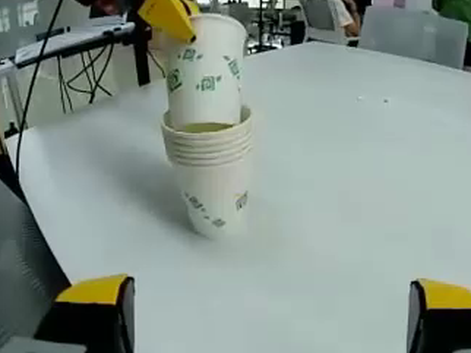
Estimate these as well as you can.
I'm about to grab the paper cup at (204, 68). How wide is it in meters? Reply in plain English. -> The span of the paper cup at (204, 68) from edge to edge is 0.056 m.
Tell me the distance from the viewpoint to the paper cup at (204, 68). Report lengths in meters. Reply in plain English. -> The paper cup at (204, 68) sits 0.216 m from the camera.
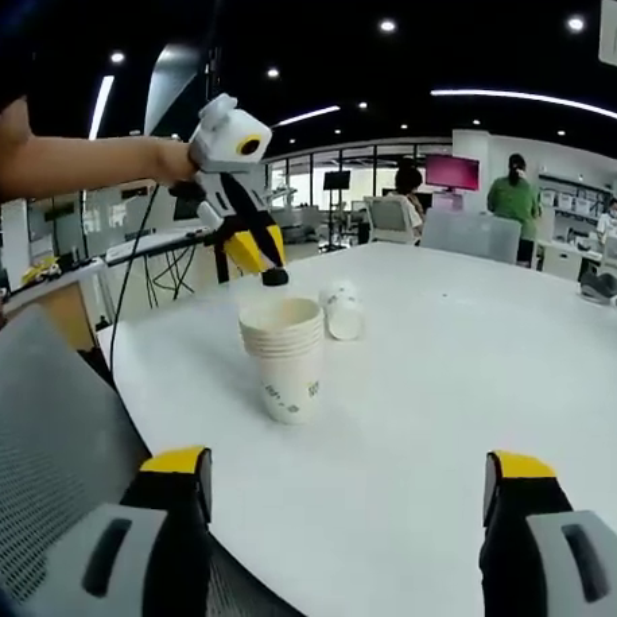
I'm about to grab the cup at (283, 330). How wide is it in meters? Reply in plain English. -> The span of the cup at (283, 330) from edge to edge is 0.057 m.
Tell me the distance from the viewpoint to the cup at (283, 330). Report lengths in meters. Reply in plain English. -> The cup at (283, 330) sits 0.211 m from the camera.
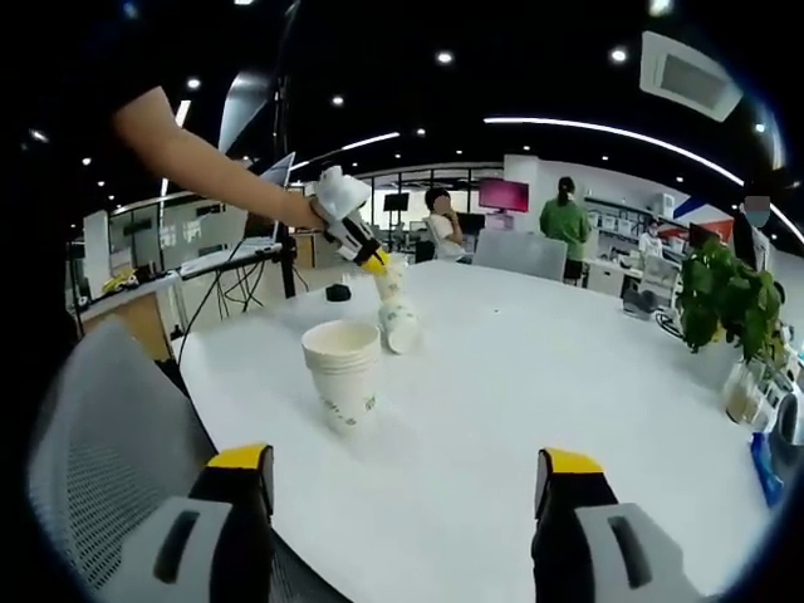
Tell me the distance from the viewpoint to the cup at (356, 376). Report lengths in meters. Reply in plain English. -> The cup at (356, 376) sits 0.224 m from the camera.
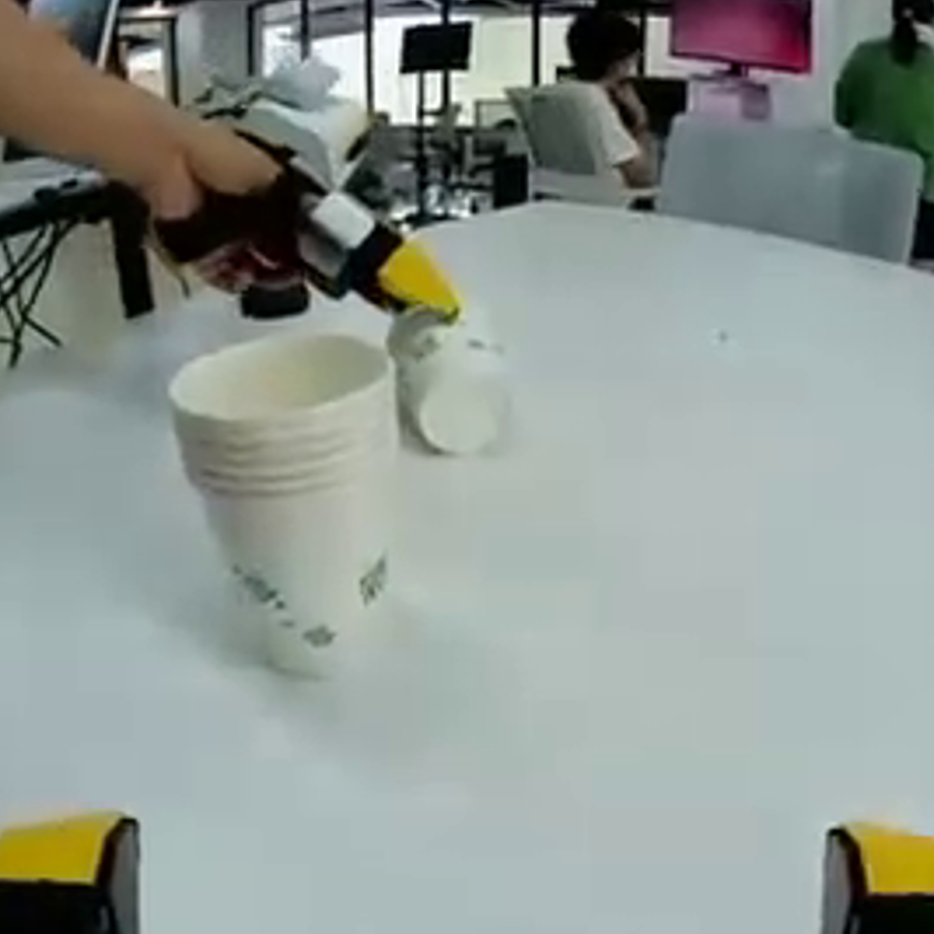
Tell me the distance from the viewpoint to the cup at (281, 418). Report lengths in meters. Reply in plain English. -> The cup at (281, 418) sits 0.199 m from the camera.
